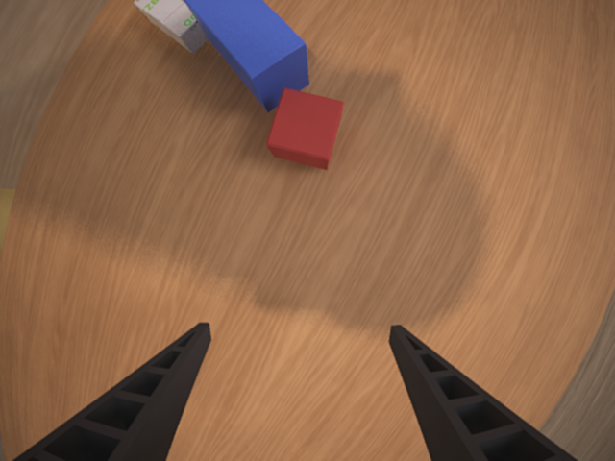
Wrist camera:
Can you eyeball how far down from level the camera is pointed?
Approximately 87 degrees.

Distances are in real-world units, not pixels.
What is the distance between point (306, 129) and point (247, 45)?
Approximately 5.7 centimetres.

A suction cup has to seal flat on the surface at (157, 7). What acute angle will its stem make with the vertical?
Approximately 0 degrees.

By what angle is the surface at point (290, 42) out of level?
Approximately 0 degrees.

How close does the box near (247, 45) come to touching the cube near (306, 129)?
Approximately 0.6 centimetres.

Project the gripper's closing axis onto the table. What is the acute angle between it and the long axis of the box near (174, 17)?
Approximately 42 degrees.

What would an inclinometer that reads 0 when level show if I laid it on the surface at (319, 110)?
Approximately 0 degrees.

